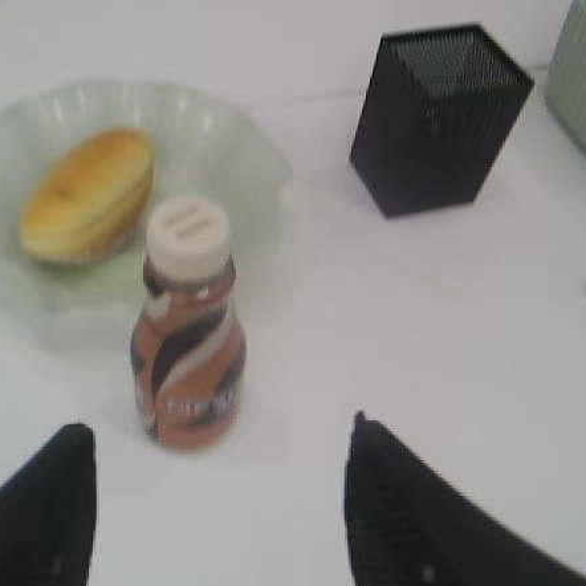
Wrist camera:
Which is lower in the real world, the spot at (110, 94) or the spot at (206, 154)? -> the spot at (206, 154)
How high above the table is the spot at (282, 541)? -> about 0.0 in
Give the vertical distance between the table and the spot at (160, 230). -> about 6.4 in
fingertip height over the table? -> about 8.9 in
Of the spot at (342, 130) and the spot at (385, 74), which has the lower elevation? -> the spot at (342, 130)
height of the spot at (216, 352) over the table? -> about 3.9 in
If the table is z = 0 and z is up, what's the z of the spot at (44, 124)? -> about 1.7 in
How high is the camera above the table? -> about 13.5 in
